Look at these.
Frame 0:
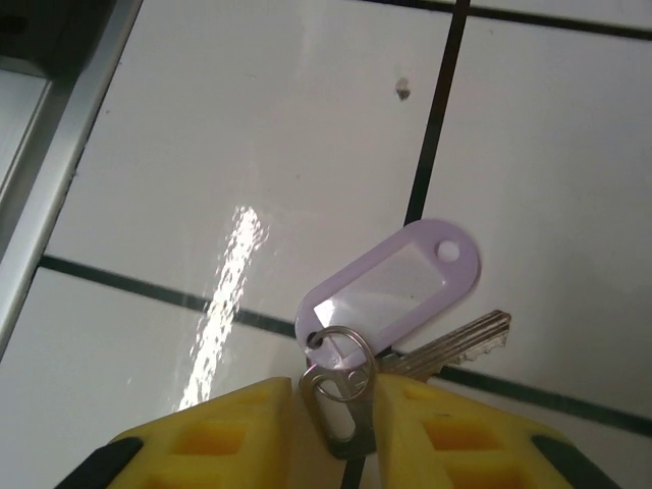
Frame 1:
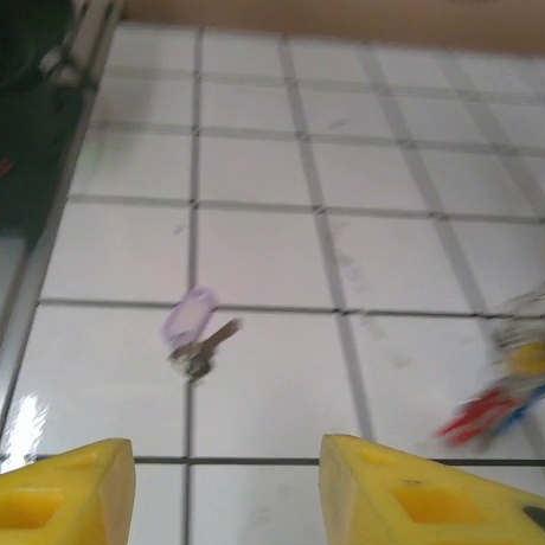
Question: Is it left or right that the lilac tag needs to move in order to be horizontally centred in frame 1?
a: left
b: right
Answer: b

